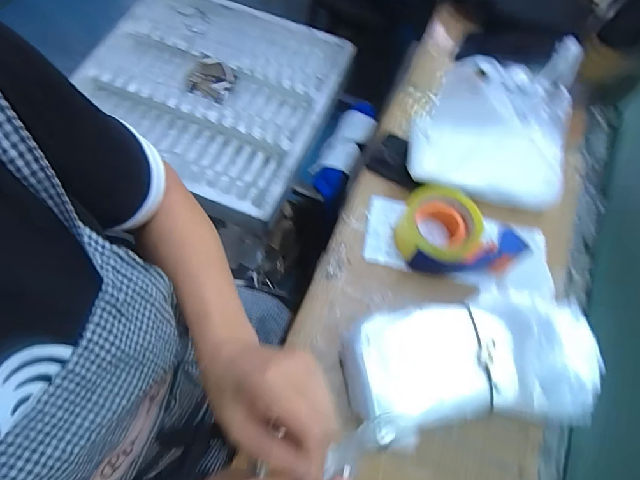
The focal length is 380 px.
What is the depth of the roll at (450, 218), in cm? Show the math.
Opposite edges: (395, 227), (484, 227)
Physical span ≈ 12.2 cm
Apparent span = 484 - 395 = 89 px
Distance from the camera = focal length * physical span / apparent span = 380 * 12.2 / 89 = 52.1 cm
